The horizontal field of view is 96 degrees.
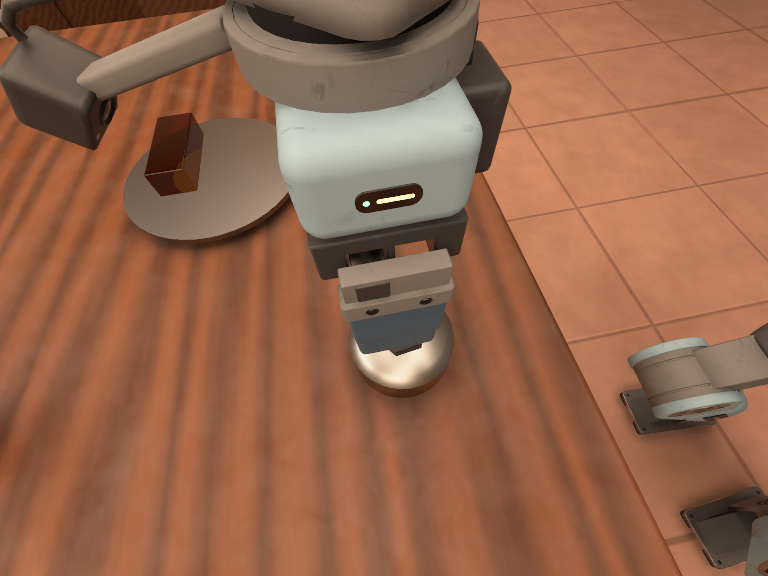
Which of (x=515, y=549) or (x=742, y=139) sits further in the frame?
(x=742, y=139)

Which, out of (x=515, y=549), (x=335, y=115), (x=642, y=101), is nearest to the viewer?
(x=335, y=115)

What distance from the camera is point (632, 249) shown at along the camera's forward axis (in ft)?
4.384

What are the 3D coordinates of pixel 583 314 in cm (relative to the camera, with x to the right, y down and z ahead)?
(69.8, 9.3, 120.9)

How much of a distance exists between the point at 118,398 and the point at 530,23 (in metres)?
2.912

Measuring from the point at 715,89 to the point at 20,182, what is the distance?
2775mm

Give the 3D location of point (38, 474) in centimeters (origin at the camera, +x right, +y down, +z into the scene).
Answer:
(-31.2, 16.8, 31.2)

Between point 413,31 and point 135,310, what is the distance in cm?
43.4

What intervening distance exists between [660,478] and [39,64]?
1351 mm

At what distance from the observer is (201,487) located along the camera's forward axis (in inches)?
11.85

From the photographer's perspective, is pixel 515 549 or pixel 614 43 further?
pixel 614 43

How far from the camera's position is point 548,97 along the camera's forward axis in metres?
1.845

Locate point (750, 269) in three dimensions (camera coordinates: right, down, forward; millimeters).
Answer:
(1347, -68, 1270)

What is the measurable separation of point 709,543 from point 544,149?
59.55 inches

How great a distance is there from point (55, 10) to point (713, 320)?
13.100ft

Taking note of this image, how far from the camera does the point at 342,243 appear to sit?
0.110 m

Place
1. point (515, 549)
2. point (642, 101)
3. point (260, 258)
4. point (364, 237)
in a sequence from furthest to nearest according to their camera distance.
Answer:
point (642, 101) > point (260, 258) > point (515, 549) > point (364, 237)

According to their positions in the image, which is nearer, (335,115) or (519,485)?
(335,115)

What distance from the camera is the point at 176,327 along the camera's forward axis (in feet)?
1.248

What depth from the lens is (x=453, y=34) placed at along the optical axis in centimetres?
8.2

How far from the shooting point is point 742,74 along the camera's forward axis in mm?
1874

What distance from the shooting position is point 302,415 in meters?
0.328

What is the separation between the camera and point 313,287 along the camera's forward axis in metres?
0.399
